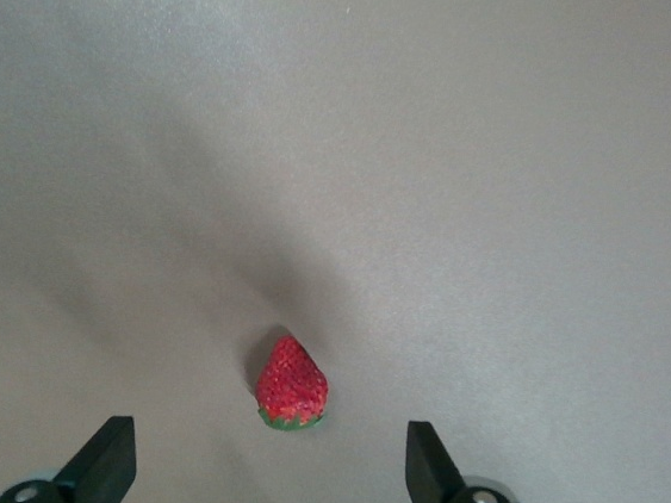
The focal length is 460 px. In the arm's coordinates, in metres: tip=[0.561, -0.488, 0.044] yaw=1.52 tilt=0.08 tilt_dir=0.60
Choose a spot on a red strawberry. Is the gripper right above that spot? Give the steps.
Red strawberry: pixel (292, 389)
Where the gripper would land: (272, 413)
Offset right in the image ≈ 0.009 m
Offset up in the image ≈ 0.009 m
Image right, in the arm's axes = (cos(yaw), sin(yaw)) = (cos(1.52), sin(1.52)) = (0.051, 0.999)
Image up, in the arm's axes = (-sin(yaw), cos(yaw)) = (-0.999, 0.051)
Move = offset right * image right + offset up * image up = 0.009 * (0.051, 0.999) + 0.009 * (-0.999, 0.051) = (-0.009, 0.009) m
New position = tip + move = (0.561, -0.488) + (-0.009, 0.009) = (0.552, -0.479) m
Length of the move = sqrt((-0.009)^2 + 0.009^2) = 0.013 m
Lined up (within 0.02 m)? 0.013 < 0.02, so yes
